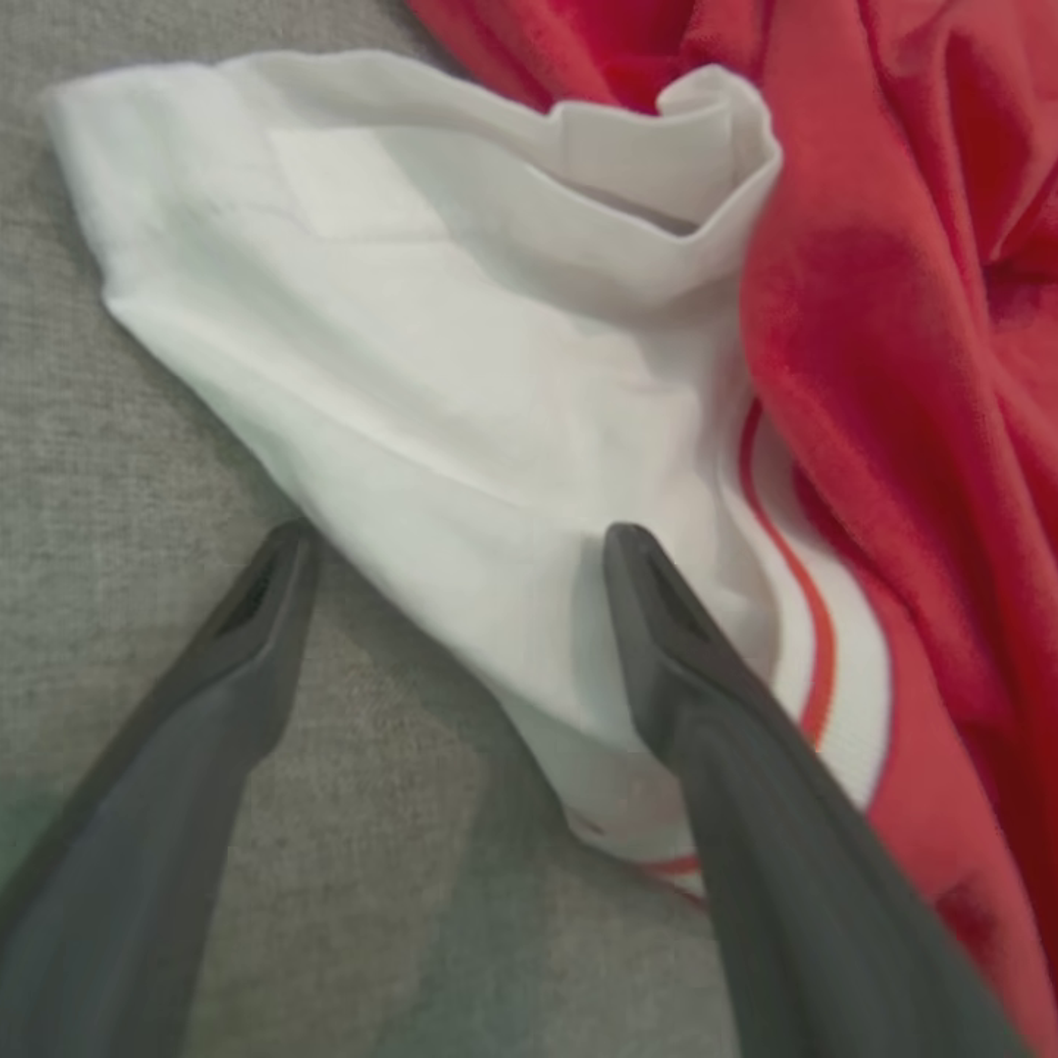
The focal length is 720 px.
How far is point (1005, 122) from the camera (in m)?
0.109
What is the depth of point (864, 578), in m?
0.106
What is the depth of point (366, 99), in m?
0.108
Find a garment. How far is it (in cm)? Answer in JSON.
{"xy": [422, 269], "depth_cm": 10.9}
